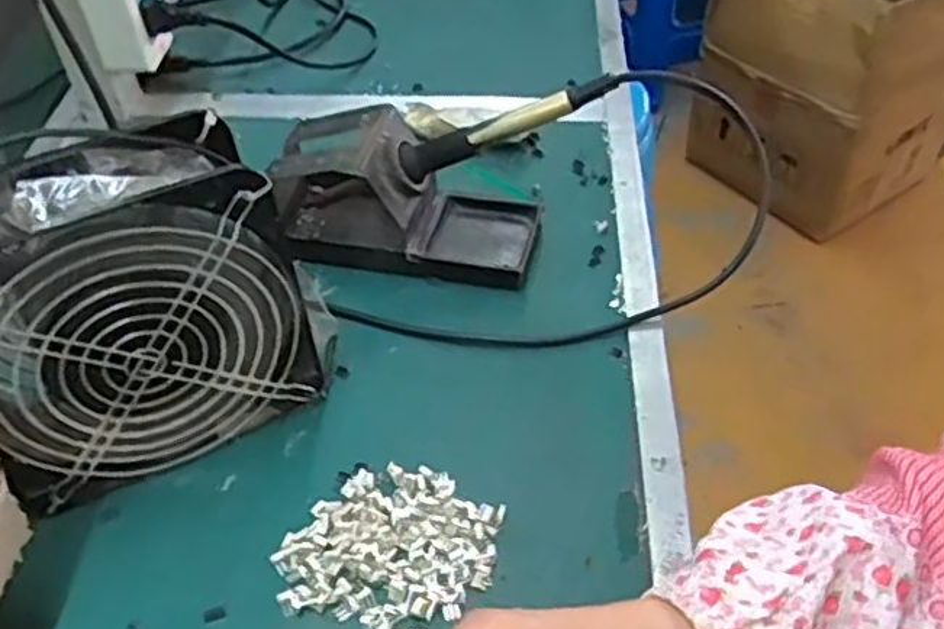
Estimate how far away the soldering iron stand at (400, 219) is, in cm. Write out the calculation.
Endpoints: (268, 172), (539, 210)
Actual span ~ 16.4 cm
Apparent span = sqrt((539 - 268)**2 + (210 - 172)**2) = 274 px
Focal length ~ 840 px
Distance = focal length * actual span / apparent span = 840 * 16.4 / 274 = 50.3 cm
